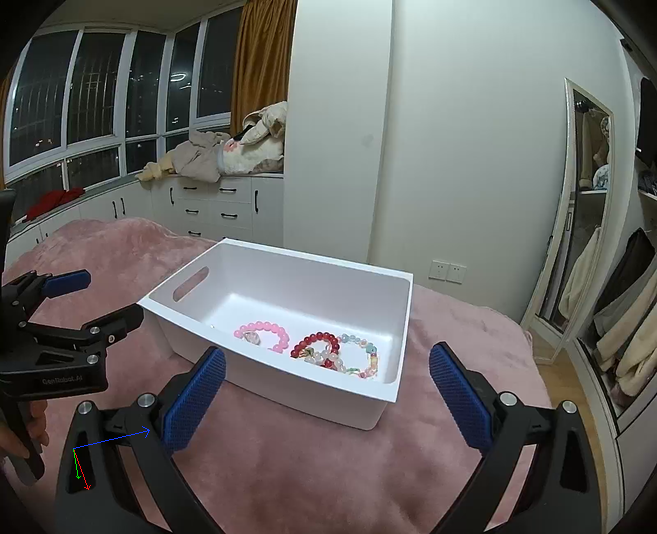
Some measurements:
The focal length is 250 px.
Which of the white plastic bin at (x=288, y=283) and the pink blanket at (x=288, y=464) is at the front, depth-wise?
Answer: The pink blanket.
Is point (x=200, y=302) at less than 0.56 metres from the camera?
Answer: Yep.
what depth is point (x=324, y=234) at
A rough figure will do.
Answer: 1.05 metres.
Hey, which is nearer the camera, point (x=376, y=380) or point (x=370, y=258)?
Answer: Point (x=376, y=380).
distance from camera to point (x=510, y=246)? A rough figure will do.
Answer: 0.92 metres.
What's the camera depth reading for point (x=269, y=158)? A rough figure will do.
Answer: 1.25 metres.
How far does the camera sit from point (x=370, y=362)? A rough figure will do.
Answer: 0.30 metres.
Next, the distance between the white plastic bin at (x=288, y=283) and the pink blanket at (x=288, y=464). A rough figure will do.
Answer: 0.24 metres.
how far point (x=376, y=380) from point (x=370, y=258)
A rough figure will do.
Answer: 0.86 metres.
